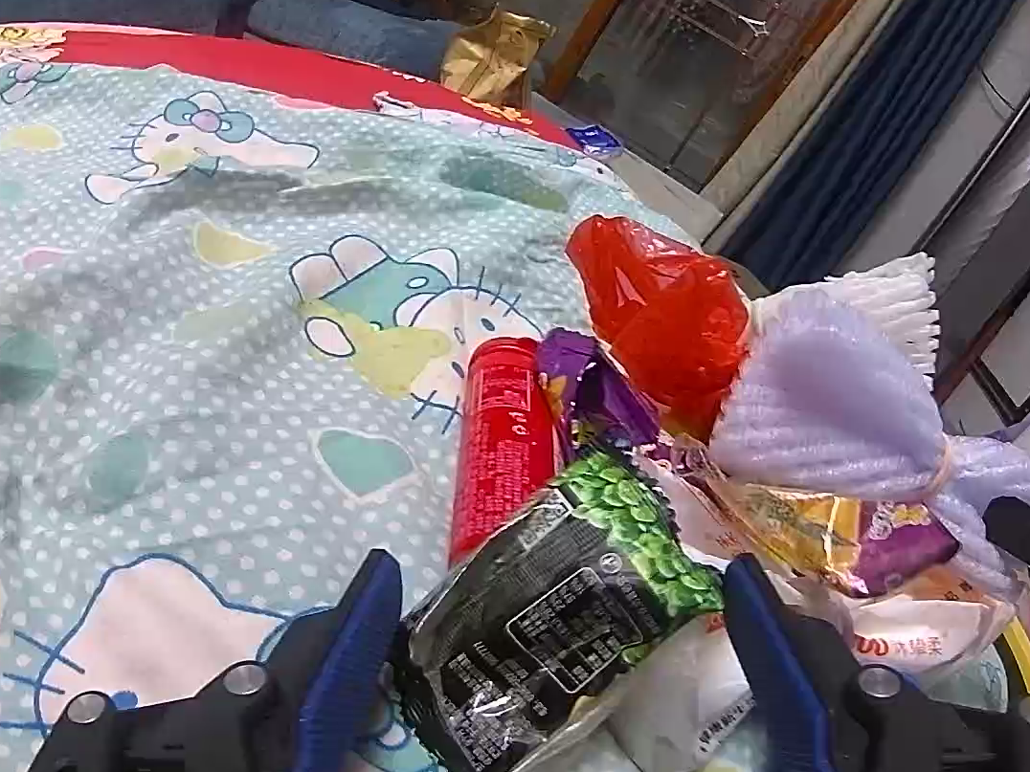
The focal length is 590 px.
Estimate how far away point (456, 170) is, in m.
0.306
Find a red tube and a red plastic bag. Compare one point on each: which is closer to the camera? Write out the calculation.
Red tube: at (506, 458), depth ≈ 16.3 cm
Red plastic bag: at (665, 307), depth ≈ 18.5 cm
Compare the depths: 16.3 < 18.5
Closer to the camera: red tube
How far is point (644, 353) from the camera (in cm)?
19.8
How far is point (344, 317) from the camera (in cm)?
19.9
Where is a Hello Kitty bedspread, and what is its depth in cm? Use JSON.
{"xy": [139, 342], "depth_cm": 13.5}
